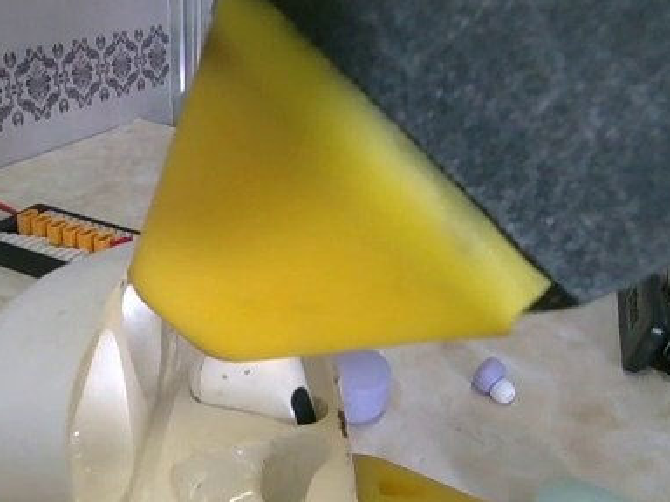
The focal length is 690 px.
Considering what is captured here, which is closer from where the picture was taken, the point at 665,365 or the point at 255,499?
the point at 255,499

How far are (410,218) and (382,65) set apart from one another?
0.41 inches

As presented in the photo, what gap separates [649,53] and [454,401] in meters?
0.340

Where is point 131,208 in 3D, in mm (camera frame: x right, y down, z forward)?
(-169, -36, 557)

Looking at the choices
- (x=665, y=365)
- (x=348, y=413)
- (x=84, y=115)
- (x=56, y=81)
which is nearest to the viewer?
(x=348, y=413)

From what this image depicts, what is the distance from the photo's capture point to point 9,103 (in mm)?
610

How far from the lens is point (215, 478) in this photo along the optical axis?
0.064 meters

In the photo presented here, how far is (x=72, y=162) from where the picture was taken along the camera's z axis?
641 mm

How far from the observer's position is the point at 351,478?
67mm

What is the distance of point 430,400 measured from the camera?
0.371m

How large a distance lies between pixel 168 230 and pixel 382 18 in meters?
0.026

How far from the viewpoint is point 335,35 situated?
4.5cm

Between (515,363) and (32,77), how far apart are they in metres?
0.504

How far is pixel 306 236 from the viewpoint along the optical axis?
0.172ft

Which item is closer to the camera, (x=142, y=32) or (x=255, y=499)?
(x=255, y=499)

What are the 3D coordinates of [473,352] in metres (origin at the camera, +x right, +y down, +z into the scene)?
(0.080, 0.060, 0.414)

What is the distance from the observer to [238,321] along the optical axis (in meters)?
0.063

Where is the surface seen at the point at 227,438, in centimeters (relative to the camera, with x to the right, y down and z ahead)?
(-1.1, 1.9, 6.8)

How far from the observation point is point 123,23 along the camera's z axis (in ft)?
2.357

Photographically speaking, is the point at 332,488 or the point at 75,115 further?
the point at 75,115

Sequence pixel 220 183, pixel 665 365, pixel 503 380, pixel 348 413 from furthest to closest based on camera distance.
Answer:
pixel 665 365, pixel 503 380, pixel 348 413, pixel 220 183

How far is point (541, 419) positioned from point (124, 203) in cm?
37.0
